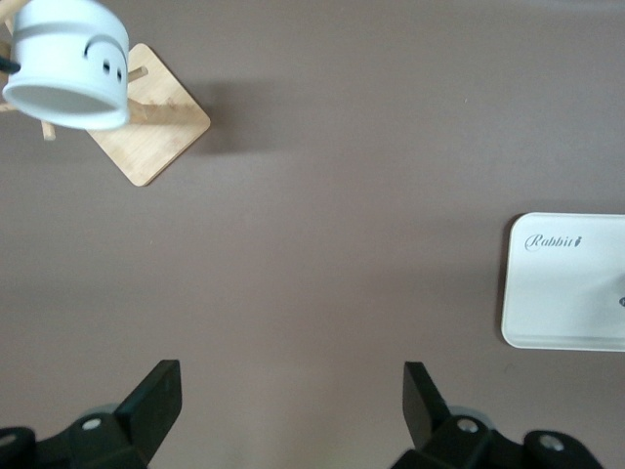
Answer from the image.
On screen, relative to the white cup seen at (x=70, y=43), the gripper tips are lower.
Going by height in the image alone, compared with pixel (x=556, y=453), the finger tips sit higher.
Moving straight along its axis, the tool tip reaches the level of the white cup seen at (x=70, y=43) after 14.7 centimetres.
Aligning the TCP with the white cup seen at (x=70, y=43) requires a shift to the left.
